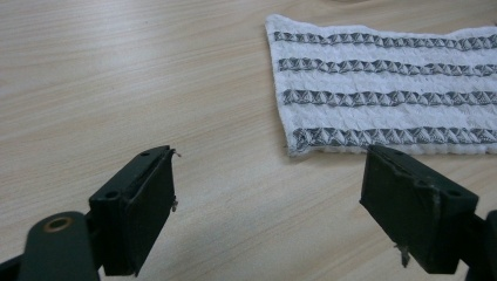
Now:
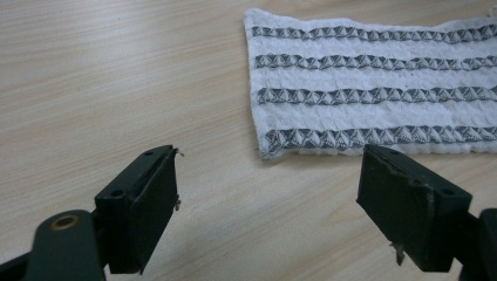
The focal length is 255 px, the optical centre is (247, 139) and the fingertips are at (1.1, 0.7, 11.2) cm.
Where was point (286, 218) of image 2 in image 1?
[315, 211]
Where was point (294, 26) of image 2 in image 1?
[313, 32]
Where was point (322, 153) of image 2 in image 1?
[346, 151]
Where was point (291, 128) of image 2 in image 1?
[317, 127]
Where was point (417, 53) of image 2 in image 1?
[431, 59]
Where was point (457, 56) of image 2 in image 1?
[469, 63]
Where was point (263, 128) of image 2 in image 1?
[290, 126]
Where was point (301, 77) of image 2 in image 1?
[323, 80]
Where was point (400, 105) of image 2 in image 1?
[417, 108]
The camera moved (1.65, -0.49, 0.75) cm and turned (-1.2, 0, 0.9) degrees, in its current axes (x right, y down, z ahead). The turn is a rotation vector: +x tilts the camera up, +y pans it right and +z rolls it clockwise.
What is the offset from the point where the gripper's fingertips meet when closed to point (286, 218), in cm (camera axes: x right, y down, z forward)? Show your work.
Match in image 1: (315, 211)
Lens distortion: small
With the camera's turn undone = (315, 211) rotated by (1.2, 0, -0.9) degrees = (316, 204)
Parallax in x = 316 - 286 = 30 px
Pixels from centre = 316 - 247 = 69 px
Depth = (focal length × move right - pixels from centre × move ahead) / parallax = (255 × 1.65 - 69 × 0.75) / 30 = (420.75 - 51.75) / 30 = 369 / 30 = 12.3 cm
Right of the camera = (x - centre x) × depth / focal length = (286 - 247) × 12.3 / 255 = 1.9 cm
Down from the camera = (y - centre y) × depth / focal length = (218 - 139) × 12.3 / 255 = 3.8 cm
From the fingertips = (right, down, depth) - fingertips = (1.9, 3.8, 12.3) - (1.1, 0.7, 11.2) = (0.8, 3.1, 1.1) cm
Would the fingertips close on that exact spot? no
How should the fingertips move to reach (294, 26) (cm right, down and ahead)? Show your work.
Match in image 1: (313, 32)
Lens distortion: small
With the camera's turn undone = (313, 32) rotated by (1.2, 0, -0.9) degrees = (312, 25)
Parallax in x = 312 - 294 = 18 px
Pixels from centre = 312 - 247 = 65 px
Depth = (focal length × move right - pixels from centre × move ahead) / parallax = (255 × 1.65 - 65 × 0.75) / 18 = (420.75 - 48.75) / 18 = 372 / 18 = 20.7 cm
Right of the camera ≈ 3.9 cm
Down from the camera ≈ -9.3 cm
From the fingertips = (right, down, depth) - fingertips = (3.9, -9.3, 20.7) - (1.1, 0.7, 11.2) = (2.8, -10.0, 9.5) cm
Would the fingertips close on that exact spot? no
